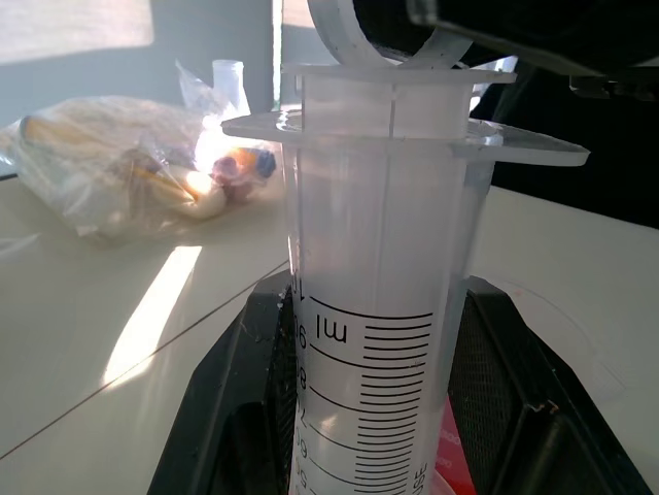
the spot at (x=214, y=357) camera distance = 0.07 meters.
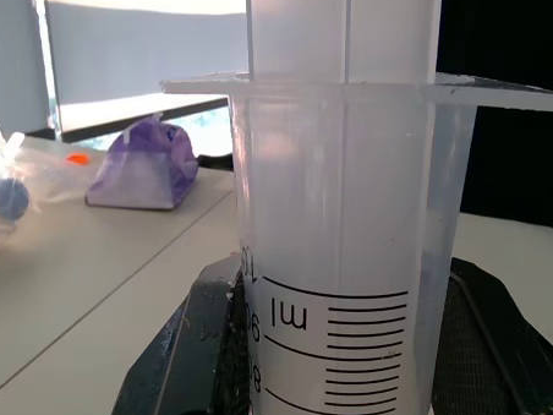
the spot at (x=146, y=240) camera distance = 0.47 meters.
